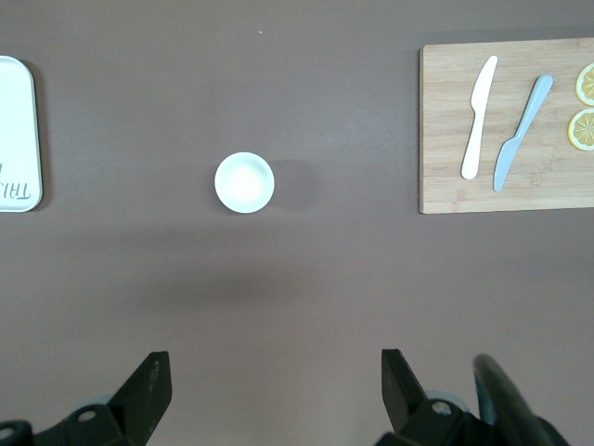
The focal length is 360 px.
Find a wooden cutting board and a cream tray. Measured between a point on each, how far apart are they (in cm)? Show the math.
Wooden cutting board: at (445, 121), depth ≈ 51.1 cm
Cream tray: at (17, 131), depth ≈ 52.1 cm
Offset across the image ≈ 62.2 cm
Depth offset = 52.1 − 51.1 = 1.0 cm
Distance = √(offset across the image² + depth offset²) = √(62.2² + 1.0²) = 62.2 cm
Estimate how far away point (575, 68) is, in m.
0.503
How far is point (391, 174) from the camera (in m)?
0.535
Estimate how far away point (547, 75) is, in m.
0.500
